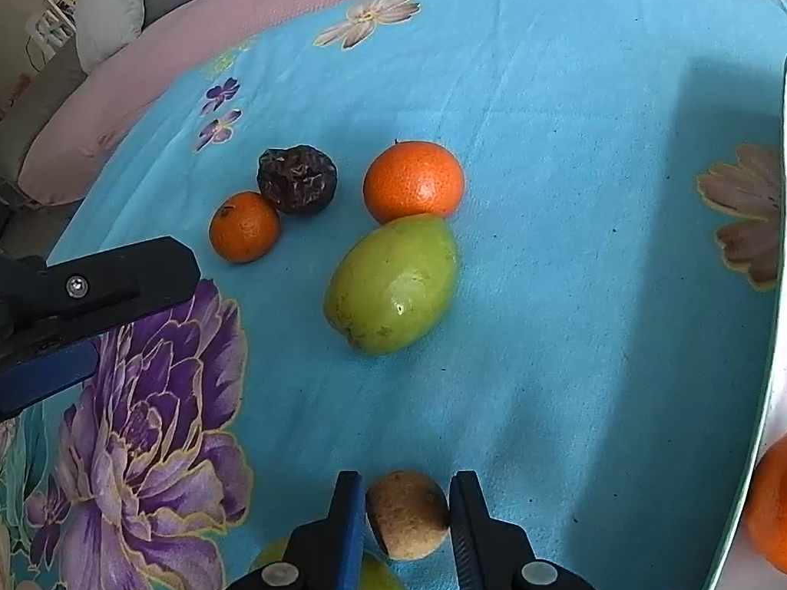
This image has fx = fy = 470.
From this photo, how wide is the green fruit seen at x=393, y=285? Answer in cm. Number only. 4.9
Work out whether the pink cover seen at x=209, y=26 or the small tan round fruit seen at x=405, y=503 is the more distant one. pink cover
